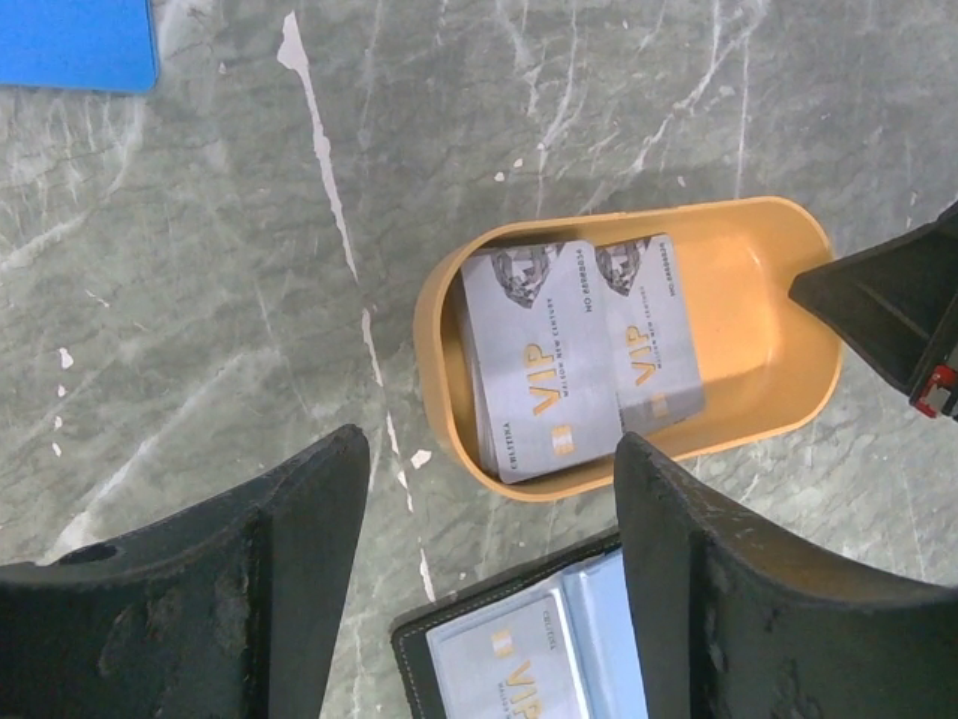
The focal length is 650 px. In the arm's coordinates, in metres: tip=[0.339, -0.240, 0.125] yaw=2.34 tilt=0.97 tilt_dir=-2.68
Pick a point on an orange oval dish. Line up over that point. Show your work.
Orange oval dish: at (749, 243)
Where the gripper would land: (382, 410)
Gap right in the image ≈ 0.177 m
Gap up in the image ≈ 0.081 m
Image right, in the arm's axes = (cos(yaw), sin(yaw)) = (cos(2.34), sin(2.34)) = (-0.696, 0.718)
Image up, in the arm's axes = (-sin(yaw), cos(yaw)) = (-0.718, -0.696)
Move = gap right × image right + gap up × image up = 0.177 × (-0.696, 0.718) + 0.081 × (-0.718, -0.696) = (-0.181, 0.071) m
Goal = tip + move = (0.339, -0.240) + (-0.181, 0.071) = (0.158, -0.169) m
Distance to move = √((-0.181)² + 0.071²) = 0.194 m
Lined up to begin with (within 0.02 m)? 0.194 ≥ 0.02, so no
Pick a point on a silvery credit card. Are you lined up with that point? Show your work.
Silvery credit card: at (647, 321)
Where the gripper would land: (382, 410)
Gap right in the image ≈ 0.117 m
Gap up in the image ≈ 0.039 m
Image right, in the arm's axes = (cos(yaw), sin(yaw)) = (cos(2.34), sin(2.34)) = (-0.696, 0.718)
Image up, in the arm's axes = (-sin(yaw), cos(yaw)) = (-0.718, -0.696)
Move = gap right × image right + gap up × image up = 0.117 × (-0.696, 0.718) + 0.039 × (-0.718, -0.696) = (-0.109, 0.057) m
Goal = tip + move = (0.339, -0.240) + (-0.109, 0.057) = (0.230, -0.183) m
Distance to move = √((-0.109)² + 0.057²) = 0.123 m
Lined up (within 0.02 m)? 0.123 ≥ 0.02, so no
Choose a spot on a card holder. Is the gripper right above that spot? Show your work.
Card holder: at (497, 587)
Where the gripper would land: (382, 410)
Gap right in the image ≈ 0.049 m
Gap up in the image ≈ -0.076 m
Image right, in the arm's axes = (cos(yaw), sin(yaw)) = (cos(2.34), sin(2.34)) = (-0.696, 0.718)
Image up, in the arm's axes = (-sin(yaw), cos(yaw)) = (-0.718, -0.696)
Move = gap right × image right + gap up × image up = 0.049 × (-0.696, 0.718) + (-0.076) × (-0.718, -0.696) = (0.020, 0.088) m
Goal = tip + move = (0.339, -0.240) + (0.020, 0.088) = (0.359, -0.152) m
Distance to move = √(0.020² + 0.088²) = 0.090 m
Lined up (within 0.02 m)? 0.090 ≥ 0.02, so no
